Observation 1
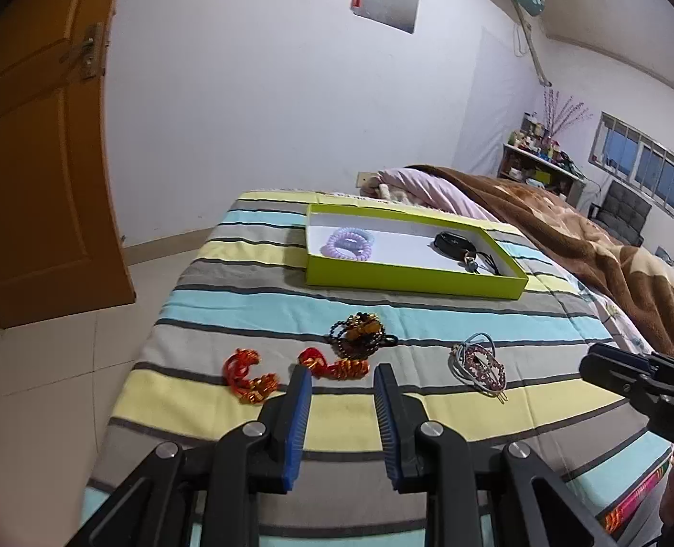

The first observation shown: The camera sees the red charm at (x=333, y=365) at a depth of 210 millimeters.
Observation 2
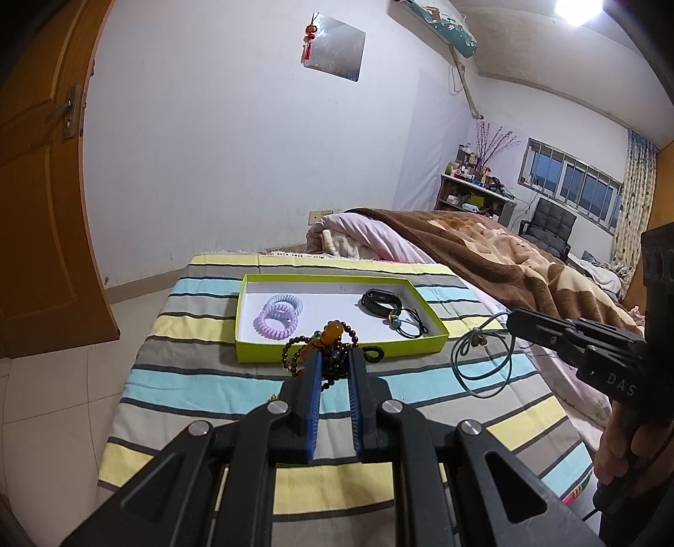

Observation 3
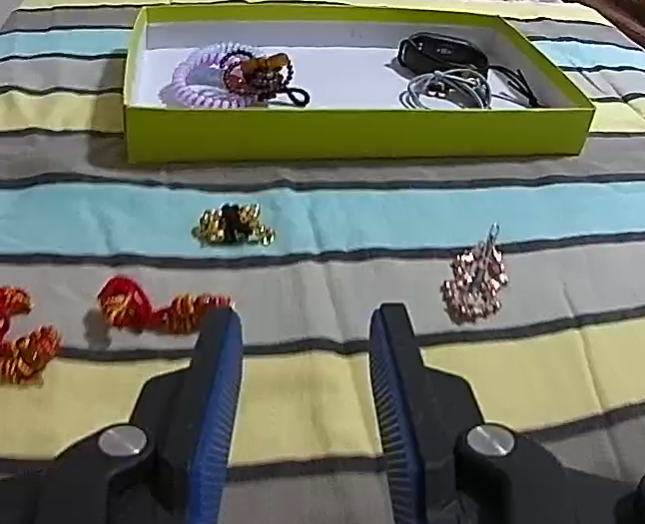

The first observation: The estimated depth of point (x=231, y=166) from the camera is 1185 millimeters.
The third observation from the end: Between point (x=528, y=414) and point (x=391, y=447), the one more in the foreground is point (x=391, y=447).
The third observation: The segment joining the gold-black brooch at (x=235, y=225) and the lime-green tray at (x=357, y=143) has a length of 90 millimeters.
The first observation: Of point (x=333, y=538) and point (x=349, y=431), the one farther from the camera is point (x=349, y=431).
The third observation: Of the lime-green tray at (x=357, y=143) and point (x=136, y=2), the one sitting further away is point (x=136, y=2).
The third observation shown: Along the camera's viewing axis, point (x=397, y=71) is 417 millimeters out.
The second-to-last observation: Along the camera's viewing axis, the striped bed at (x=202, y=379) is 243 millimeters out.
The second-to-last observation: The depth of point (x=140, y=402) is 195 millimeters.
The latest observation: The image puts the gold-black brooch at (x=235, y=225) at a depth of 274 millimeters.
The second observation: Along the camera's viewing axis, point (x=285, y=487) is 168 millimeters out.
